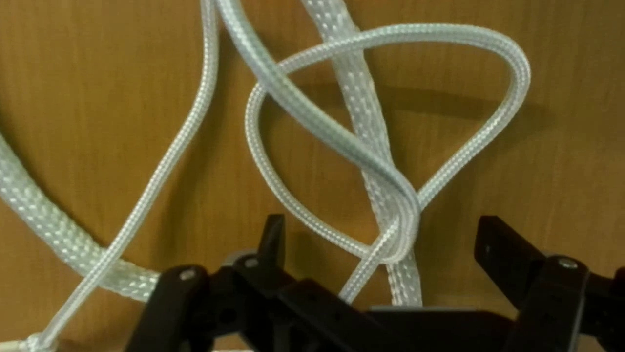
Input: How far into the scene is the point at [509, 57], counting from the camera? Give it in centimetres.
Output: 13.4 centimetres
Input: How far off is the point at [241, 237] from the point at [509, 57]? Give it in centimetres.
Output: 13.4 centimetres
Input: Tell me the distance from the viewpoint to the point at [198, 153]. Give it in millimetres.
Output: 161 millimetres
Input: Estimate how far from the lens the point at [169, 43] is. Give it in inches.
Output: 6.0 inches
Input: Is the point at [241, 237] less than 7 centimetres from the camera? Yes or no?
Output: no
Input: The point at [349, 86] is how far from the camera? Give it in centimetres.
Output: 14.4 centimetres
